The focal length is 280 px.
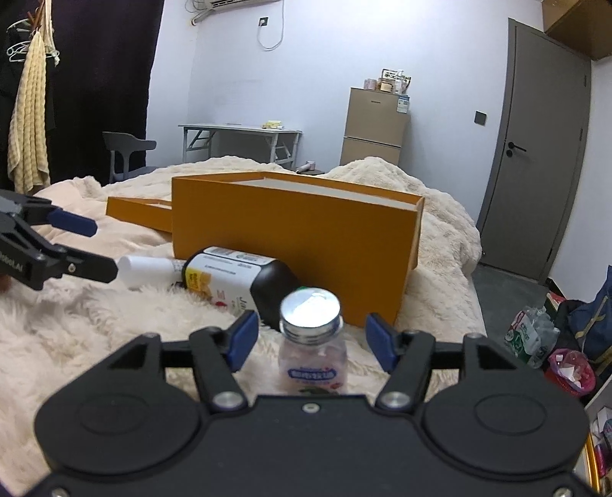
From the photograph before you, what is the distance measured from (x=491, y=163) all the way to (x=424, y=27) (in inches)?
46.98

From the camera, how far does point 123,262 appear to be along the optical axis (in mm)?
216

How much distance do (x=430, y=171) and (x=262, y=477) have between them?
7.302 feet

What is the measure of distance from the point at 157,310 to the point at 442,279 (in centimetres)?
44.3

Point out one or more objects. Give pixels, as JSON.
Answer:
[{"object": "fluffy blanket", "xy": [77, 317]}, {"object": "small clear bottle", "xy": [313, 344]}]

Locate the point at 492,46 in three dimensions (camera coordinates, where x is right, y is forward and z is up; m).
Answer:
(1.367, 1.411, 1.549)

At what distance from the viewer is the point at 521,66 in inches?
52.84

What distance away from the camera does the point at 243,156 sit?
7.388 ft

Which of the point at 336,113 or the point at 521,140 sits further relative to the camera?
the point at 336,113

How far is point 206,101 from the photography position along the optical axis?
7.951ft

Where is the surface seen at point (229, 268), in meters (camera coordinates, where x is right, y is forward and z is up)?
(-0.074, 0.244, -0.017)

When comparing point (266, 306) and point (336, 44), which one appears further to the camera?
point (336, 44)

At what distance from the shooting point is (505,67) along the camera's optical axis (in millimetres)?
1434

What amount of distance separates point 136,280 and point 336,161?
2.152 metres

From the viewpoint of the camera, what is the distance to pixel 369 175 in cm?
78.1

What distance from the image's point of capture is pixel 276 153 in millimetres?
2085

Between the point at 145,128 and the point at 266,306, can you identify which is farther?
the point at 145,128

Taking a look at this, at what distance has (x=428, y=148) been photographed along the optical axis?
1.920 metres
